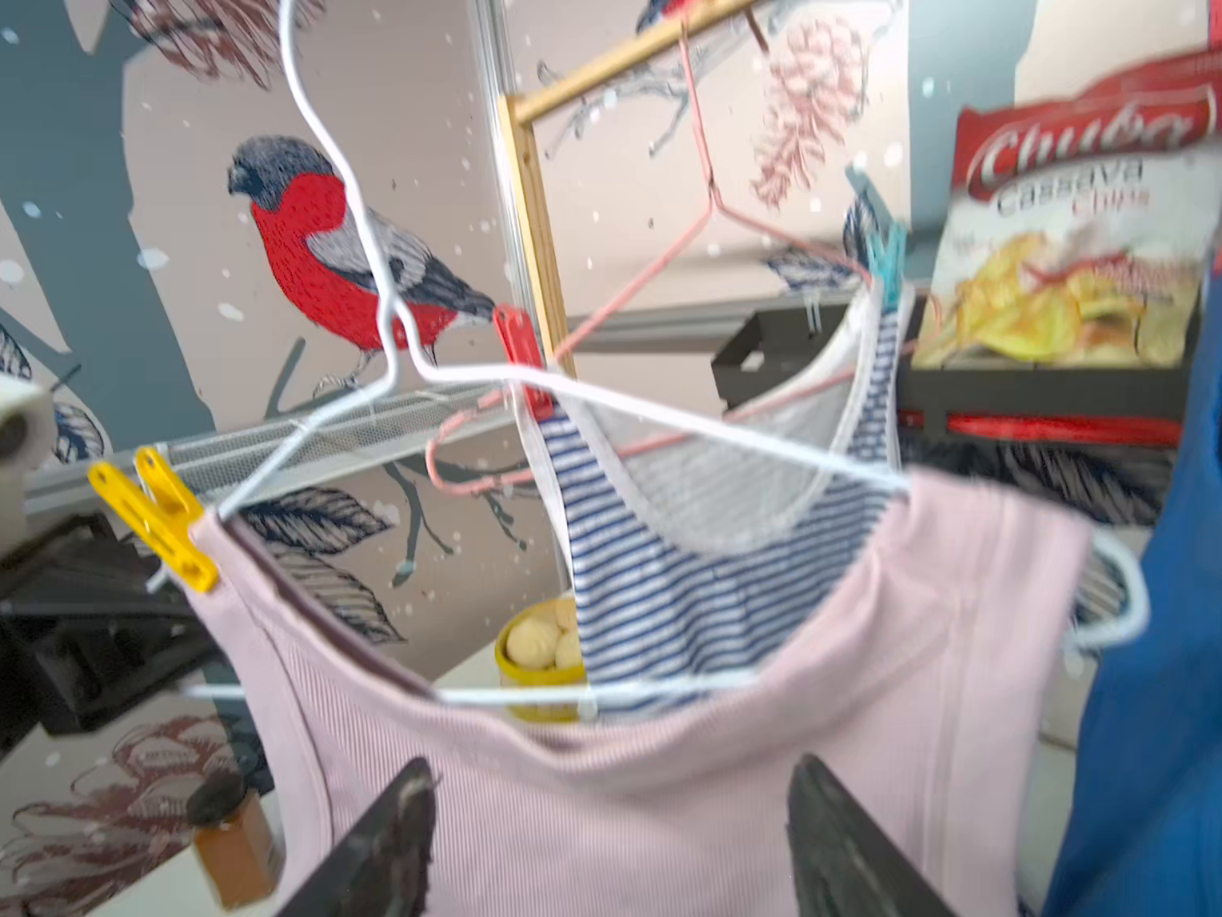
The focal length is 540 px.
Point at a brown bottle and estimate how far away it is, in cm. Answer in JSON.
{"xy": [234, 845], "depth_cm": 47.1}
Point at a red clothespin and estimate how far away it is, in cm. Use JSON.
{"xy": [517, 334], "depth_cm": 27.1}
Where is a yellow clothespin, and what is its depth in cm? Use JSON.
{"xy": [160, 518], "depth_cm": 20.1}
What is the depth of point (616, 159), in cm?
72.4
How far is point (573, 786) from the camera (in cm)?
17.7
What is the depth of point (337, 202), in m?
0.664
